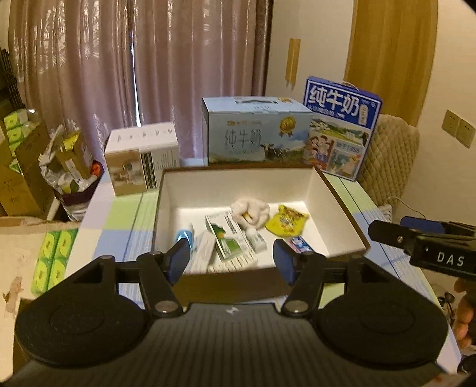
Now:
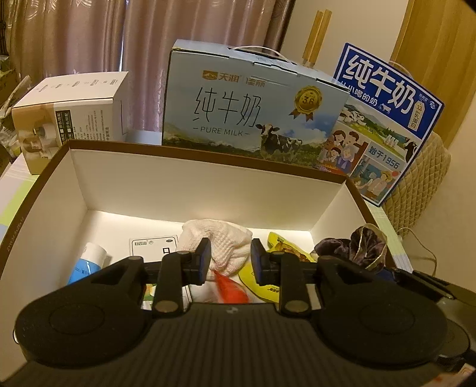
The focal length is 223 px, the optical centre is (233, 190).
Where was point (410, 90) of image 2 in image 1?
[355, 99]
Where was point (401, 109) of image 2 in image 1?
[351, 113]
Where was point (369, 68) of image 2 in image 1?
[324, 92]
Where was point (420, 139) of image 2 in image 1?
[370, 129]
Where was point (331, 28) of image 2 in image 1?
[302, 54]
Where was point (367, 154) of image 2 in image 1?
[336, 147]
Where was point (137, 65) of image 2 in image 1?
[151, 106]
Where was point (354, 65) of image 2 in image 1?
[314, 92]
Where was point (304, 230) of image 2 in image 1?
[299, 200]
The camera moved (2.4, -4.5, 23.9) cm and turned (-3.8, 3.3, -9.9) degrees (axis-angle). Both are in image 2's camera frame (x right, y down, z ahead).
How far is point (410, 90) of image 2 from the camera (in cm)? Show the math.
Match in image 1: (355, 99)
Lens distortion: too large to triangulate
Estimated depth ≈ 27.7 cm
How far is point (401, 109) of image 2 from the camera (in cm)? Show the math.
Match in image 1: (351, 113)
Lens distortion: too large to triangulate
Estimated depth ≈ 30.7 cm
